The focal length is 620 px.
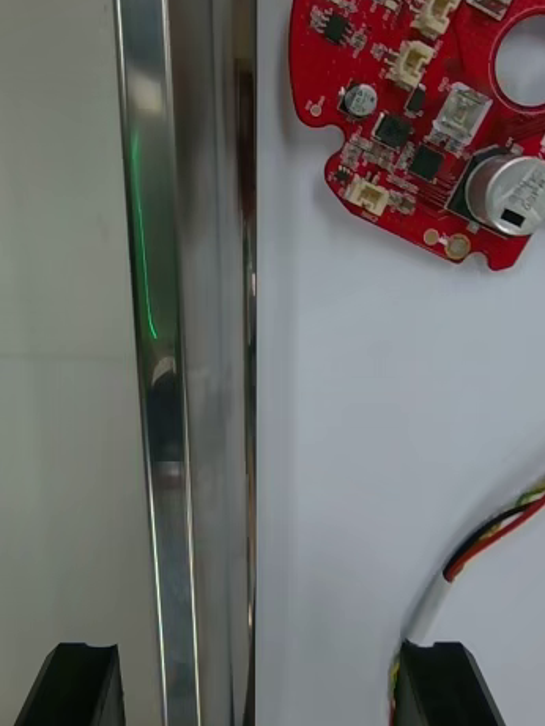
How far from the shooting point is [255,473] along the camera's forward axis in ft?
0.584

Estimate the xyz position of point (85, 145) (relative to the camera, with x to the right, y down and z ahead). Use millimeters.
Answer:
(-48, -56, 158)

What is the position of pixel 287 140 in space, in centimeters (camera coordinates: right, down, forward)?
(0.4, -5.4, 15.1)

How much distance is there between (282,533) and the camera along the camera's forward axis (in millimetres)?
183

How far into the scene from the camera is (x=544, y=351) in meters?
0.159

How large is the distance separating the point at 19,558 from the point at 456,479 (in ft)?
0.454

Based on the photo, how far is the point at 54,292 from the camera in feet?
0.559

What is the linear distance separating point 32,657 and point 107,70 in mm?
189

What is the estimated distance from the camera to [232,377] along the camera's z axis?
0.525 ft

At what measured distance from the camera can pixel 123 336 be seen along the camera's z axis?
0.565 feet

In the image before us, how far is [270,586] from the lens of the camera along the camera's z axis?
18.9 centimetres

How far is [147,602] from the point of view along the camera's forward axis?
199mm

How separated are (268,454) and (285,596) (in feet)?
0.155

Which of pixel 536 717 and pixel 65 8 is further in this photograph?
pixel 536 717

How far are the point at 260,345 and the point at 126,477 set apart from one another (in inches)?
2.33

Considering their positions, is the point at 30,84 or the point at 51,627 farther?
the point at 51,627

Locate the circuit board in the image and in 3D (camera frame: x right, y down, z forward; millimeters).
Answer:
[415,93], at (31, -58, 133)
